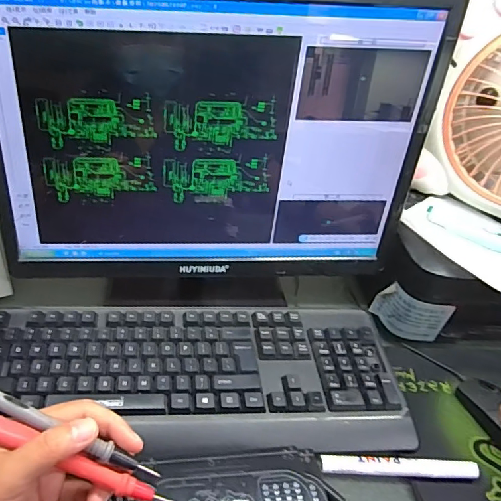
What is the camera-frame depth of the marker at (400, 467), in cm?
41.2
